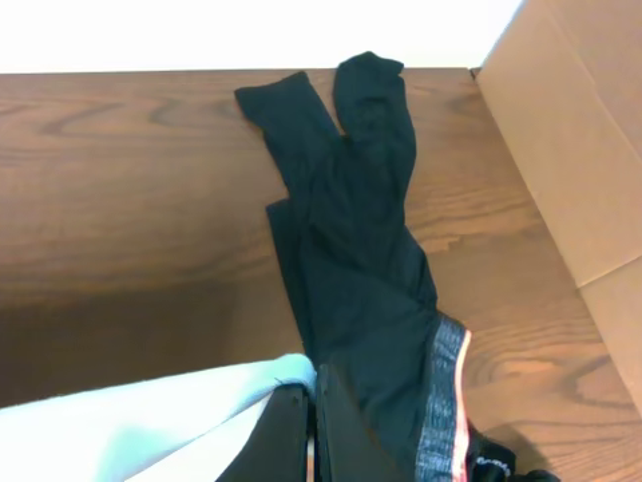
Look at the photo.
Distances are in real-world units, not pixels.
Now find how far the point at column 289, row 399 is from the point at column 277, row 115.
~0.598m.

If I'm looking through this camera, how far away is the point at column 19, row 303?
~0.464m.

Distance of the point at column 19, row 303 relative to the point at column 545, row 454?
~0.618m.

